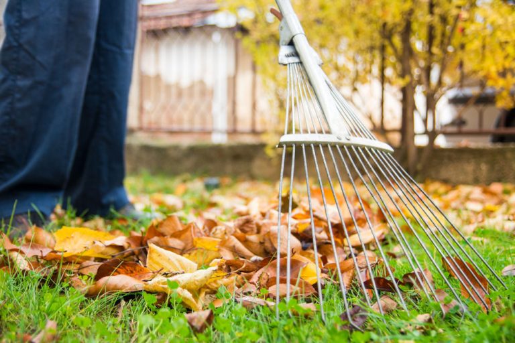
Please determine how far apart the dark shoe @ 135,214 and the rake tine @ 331,230 are. Tell me briefly.
Answer: About 0.62 m, straight-line.
Please determine how far apart the curled leaf @ 84,242 and the yellow leaf @ 185,279 are. Tell me briefly.
Answer: About 0.25 m, straight-line.
Please determine how far apart the spot at pixel 469,67 and the spot at pixel 498,163 are. Tell me briefly.
Answer: About 0.33 m, straight-line.
Please determine how far apart the spot at pixel 504,164 and the spot at pixel 426,86 are. Tell me briefly.
Answer: About 0.38 m, straight-line.
How far is the rake tine @ 331,230 from where the picture was taken? Tell me briefly.
Answer: Close to 1.00 m.
How far is the spot at pixel 498,163 from where the picture was taken? Answer in a sentence.
Answer: The depth is 2.15 m.
